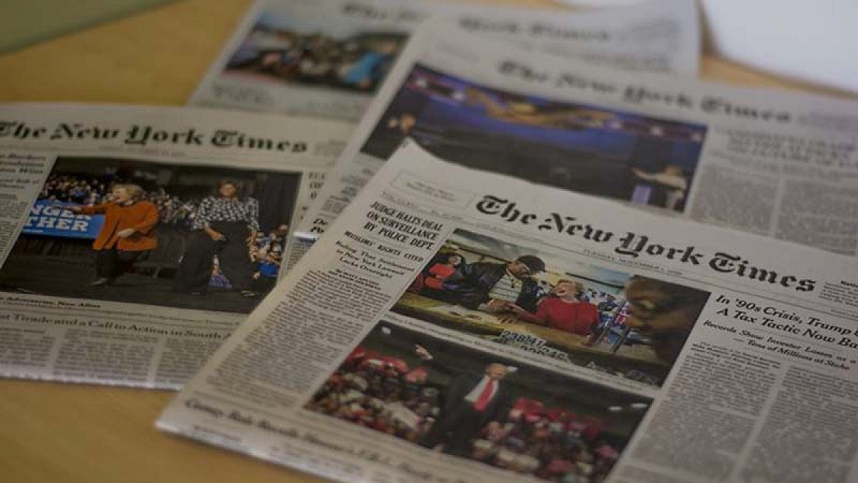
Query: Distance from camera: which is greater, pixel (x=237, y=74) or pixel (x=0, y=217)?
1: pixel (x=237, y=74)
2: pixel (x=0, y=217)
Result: 1
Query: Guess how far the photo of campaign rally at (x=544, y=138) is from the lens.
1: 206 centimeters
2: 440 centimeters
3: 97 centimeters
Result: 3
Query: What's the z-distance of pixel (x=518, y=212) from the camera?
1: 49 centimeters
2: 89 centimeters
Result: 2
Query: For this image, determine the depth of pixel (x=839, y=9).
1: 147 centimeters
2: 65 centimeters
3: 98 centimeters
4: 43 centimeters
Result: 3
